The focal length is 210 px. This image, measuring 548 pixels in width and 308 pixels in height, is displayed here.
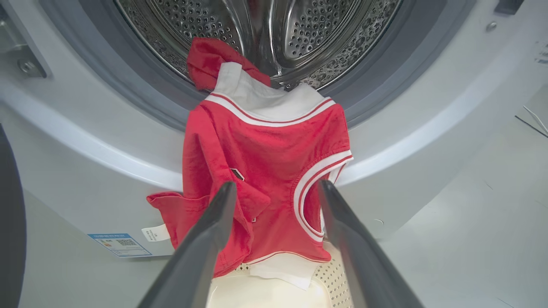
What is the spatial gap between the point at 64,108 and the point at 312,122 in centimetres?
22.6

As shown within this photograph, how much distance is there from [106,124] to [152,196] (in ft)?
0.325

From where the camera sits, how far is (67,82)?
0.165 metres

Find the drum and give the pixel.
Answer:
(317,29)

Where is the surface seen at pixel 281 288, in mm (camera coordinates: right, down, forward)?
(11, 231, 382)

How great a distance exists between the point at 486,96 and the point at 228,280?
44.5 cm

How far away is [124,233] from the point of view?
320 millimetres

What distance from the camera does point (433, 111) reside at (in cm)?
21.2

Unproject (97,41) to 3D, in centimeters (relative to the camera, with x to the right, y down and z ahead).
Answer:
(-14.1, -9.6, 15.8)

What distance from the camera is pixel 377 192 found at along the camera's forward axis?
0.301 meters

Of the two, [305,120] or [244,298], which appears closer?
[305,120]

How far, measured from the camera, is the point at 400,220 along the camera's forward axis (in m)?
0.392

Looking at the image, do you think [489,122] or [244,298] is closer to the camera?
[489,122]

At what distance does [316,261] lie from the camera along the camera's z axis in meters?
0.330

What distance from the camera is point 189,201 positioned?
22.9cm

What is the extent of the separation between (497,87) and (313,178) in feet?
0.644

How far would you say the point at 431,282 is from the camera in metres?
0.478

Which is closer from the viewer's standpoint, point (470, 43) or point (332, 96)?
point (470, 43)
